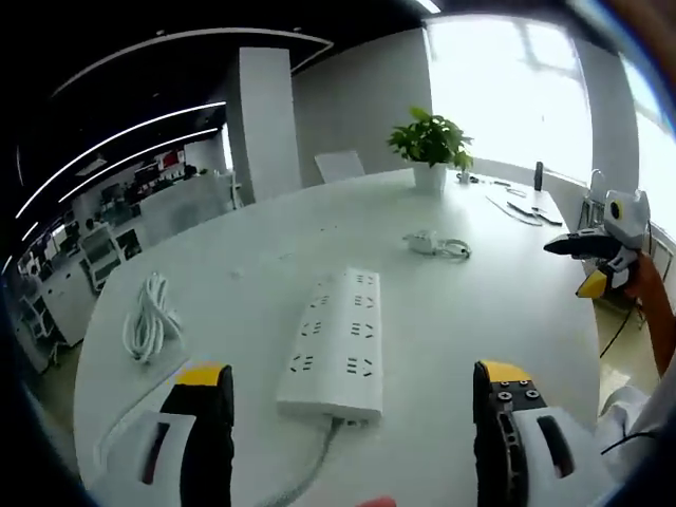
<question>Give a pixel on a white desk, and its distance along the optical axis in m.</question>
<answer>(444, 317), 0.26 meters</answer>
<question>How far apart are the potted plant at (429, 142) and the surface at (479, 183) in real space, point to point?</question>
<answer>About 0.58 meters.</answer>
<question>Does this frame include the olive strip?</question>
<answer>nope</answer>
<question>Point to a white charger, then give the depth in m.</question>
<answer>(423, 242), 0.39 meters</answer>
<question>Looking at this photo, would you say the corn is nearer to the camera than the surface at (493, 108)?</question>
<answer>I can't tell, because I don't see any corn.</answer>
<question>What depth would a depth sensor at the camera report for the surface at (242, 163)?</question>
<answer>The surface at (242, 163) sits about 2.34 meters away.</answer>
